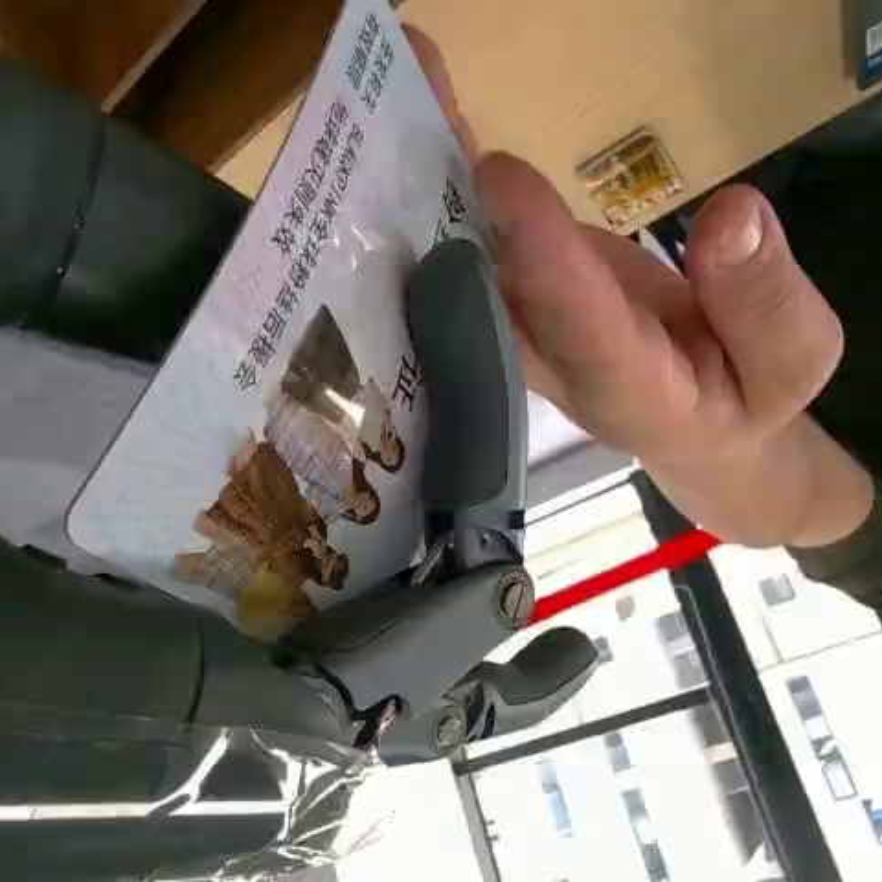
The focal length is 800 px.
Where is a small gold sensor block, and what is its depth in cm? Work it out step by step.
Pixel: (629, 175)
Endpoints: (597, 203), (671, 156)
Size in the image = sqrt((671 - 597)**2 + (203 - 156)**2) = 88 px
Physical size ~ 5.7 cm
Depth = focal length * physical size / size in the image = 800 * 5.7 / 88 = 51.8 cm
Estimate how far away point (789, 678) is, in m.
2.981
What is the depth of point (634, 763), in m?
3.266
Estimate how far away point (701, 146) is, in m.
0.533
